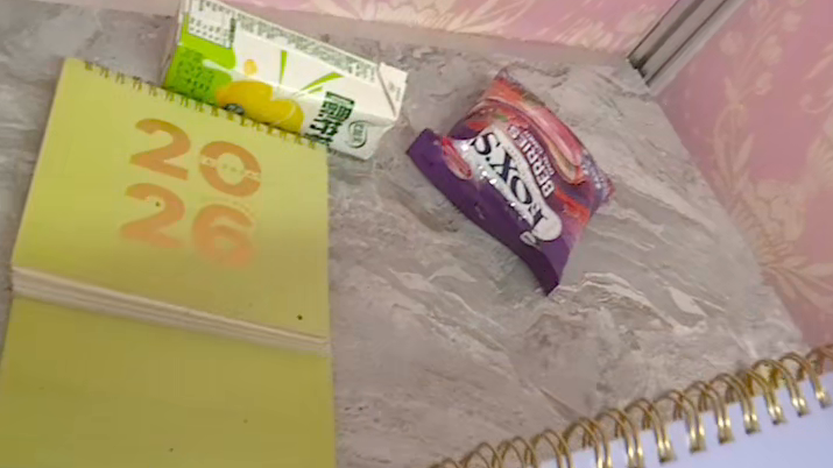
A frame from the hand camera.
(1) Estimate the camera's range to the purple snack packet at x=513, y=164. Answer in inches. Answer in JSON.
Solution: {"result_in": 20.8}
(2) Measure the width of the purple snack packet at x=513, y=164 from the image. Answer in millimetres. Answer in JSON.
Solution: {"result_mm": 111}
